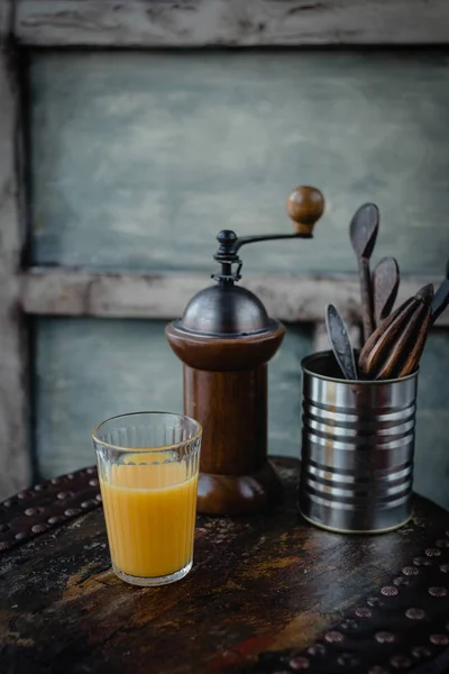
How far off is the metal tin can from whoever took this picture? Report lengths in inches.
roughly 27.3 inches
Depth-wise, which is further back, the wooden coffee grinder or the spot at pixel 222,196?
the spot at pixel 222,196
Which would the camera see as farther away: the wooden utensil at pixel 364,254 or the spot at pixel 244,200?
the spot at pixel 244,200
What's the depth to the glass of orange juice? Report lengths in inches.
roughly 25.5 inches
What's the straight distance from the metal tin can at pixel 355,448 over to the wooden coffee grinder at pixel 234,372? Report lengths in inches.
roughly 3.6 inches
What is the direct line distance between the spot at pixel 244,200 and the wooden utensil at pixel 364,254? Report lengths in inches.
roughly 7.9 inches
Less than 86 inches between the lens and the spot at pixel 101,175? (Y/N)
Y
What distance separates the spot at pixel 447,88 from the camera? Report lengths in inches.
roughly 34.1 inches
